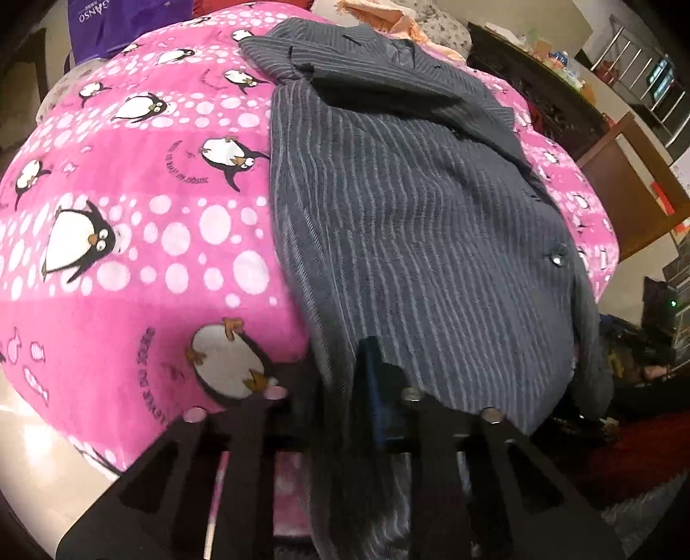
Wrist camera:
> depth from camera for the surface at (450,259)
16.4 centimeters
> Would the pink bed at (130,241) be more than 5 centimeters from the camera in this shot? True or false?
true
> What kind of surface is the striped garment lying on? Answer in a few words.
A bed with a patterned cover
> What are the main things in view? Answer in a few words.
Striped jacket, penguin-print bedding, purple bag, wooden chair, black gripper
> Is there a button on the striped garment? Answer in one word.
Yes
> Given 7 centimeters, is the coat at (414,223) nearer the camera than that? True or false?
false
